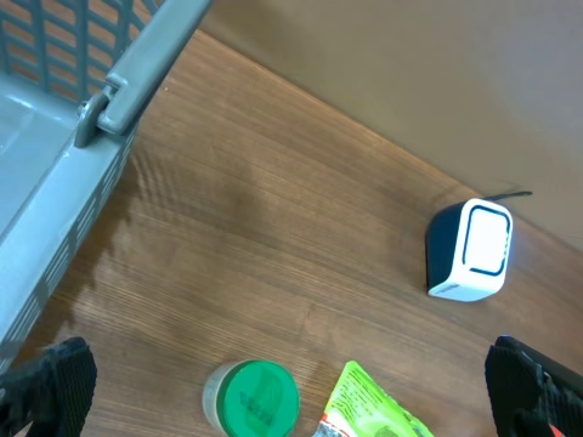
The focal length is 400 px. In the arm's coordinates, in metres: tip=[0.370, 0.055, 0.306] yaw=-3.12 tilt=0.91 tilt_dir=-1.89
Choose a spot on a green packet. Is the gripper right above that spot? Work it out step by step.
Green packet: at (362, 413)
Spot straight below the gripper: (157, 371)
Error right in the image ≈ 0.210 m
Error up in the image ≈ -0.039 m
Image right, in the arm's axes = (cos(yaw), sin(yaw)) = (cos(-3.12), sin(-3.12)) = (-1.000, -0.022)
Image up, in the arm's axes = (-sin(yaw), cos(yaw)) = (0.022, -1.000)
Move = error right × image right + error up × image up = 0.210 × (-1.000, -0.022) + (-0.039) × (0.022, -1.000) = (-0.211, 0.034) m
Target = tip + move = (0.370, 0.055) + (-0.211, 0.034) = (0.159, 0.089) m
Distance to move = √((-0.211)² + 0.034²) = 0.214 m
Lined up (within 0.02 m)? 0.214 ≥ 0.02, so no
